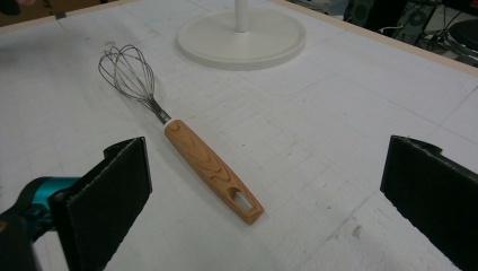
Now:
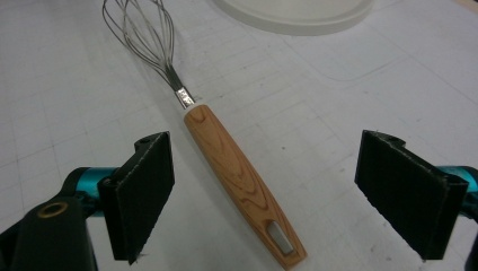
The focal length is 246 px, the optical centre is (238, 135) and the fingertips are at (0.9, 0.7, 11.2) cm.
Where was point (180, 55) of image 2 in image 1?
[160, 94]
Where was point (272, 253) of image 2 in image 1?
[236, 213]
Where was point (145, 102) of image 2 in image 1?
[134, 127]
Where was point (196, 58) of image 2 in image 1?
[172, 94]
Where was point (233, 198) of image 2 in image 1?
[205, 179]
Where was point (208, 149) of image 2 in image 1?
[183, 147]
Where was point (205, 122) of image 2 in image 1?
[180, 130]
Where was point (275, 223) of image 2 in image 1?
[238, 192]
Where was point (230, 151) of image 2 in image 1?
[200, 146]
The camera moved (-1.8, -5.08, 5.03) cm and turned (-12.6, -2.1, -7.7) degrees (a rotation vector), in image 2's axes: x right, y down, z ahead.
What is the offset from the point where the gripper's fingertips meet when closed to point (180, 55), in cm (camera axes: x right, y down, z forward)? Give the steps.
Same point in image 1: (160, 94)
Lens distortion: small
With the camera's turn undone = (160, 94) rotated by (12.6, 2.1, 7.7) degrees = (175, 26)
Disparity in y = 26 - 55 = -29 px
Pixels from centre = 26 - 135 = -109 px
Depth = (focal length * move down - pixels from centre * move ahead) / disparity = (246 * (-5.08) - (-109) * 5.03) / (-29) = (-1249.68 - (-548.27)) / (-29) = -701.41 / (-29) = 24.2 cm
Right of the camera = (x - centre x) * depth / focal length = (180 - 238) * 24.2 / 246 = -5.7 cm
Down from the camera = (y - centre y) * depth / focal length = (55 - 135) * 24.2 / 246 = -7.9 cm
From the fingertips = (right, down, depth) - fingertips = (-5.7, -7.9, 24.2) - (0.9, 0.7, 11.2) = (-6.6, -8.6, 13.0) cm
Between the fingers? no
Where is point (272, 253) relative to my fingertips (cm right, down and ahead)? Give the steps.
Same point in image 1: (236, 213)
Lens distortion: small
With the camera's turn undone = (236, 213) rotated by (12.6, 2.1, 7.7) degrees = (238, 156)
Disparity in y = 156 - 253 = -97 px
Pixels from centre = 156 - 135 = 21 px
Depth = (focal length * move down - pixels from centre * move ahead) / disparity = (246 * (-5.08) - 21 * 5.03) / (-97) = (-1249.68 - 105.63) / (-97) = -1355.31 / (-97) = 14.0 cm
Right of the camera = (x - centre x) * depth / focal length = (272 - 238) * 14.0 / 246 = 1.9 cm
Down from the camera = (y - centre y) * depth / focal length = (253 - 135) * 14.0 / 246 = 6.7 cm
From the fingertips = (right, down, depth) - fingertips = (1.9, 6.7, 14.0) - (0.9, 0.7, 11.2) = (1.0, 6.0, 2.8) cm
Between the fingers? no
